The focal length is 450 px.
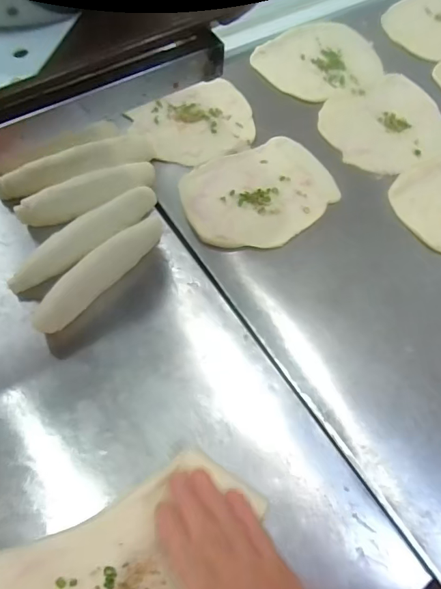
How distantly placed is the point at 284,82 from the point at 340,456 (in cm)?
48.0

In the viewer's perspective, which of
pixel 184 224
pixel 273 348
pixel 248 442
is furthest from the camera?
pixel 184 224

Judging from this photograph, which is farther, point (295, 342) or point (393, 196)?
point (393, 196)

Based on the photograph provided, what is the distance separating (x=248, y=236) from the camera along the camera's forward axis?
472 mm

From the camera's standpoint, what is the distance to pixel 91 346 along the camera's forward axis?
0.418 metres

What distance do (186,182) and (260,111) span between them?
0.161m

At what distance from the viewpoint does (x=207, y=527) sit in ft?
1.044

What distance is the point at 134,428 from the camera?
0.393 meters

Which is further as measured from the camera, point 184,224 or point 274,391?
point 184,224

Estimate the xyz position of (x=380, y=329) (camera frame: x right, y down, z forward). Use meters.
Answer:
(0.160, 0.034, 0.445)

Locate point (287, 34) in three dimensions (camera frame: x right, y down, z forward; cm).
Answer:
(9.5, -37.2, 63.8)

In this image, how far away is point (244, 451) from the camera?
1.271 feet

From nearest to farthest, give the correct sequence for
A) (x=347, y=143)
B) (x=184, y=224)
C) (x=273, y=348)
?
(x=273, y=348), (x=184, y=224), (x=347, y=143)

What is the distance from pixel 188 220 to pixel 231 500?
0.917 ft

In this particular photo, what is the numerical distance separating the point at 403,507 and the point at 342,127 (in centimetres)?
43.4

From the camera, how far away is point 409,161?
1.765 feet

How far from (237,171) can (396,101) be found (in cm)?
25.7

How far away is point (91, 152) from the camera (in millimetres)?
482

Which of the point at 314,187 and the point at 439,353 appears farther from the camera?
the point at 314,187

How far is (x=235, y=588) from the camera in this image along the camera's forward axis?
0.293 metres

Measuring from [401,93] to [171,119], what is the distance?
1.039 feet

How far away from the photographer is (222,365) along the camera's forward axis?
0.415 m

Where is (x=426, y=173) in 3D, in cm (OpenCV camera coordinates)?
(24.8, -14.6, 53.5)
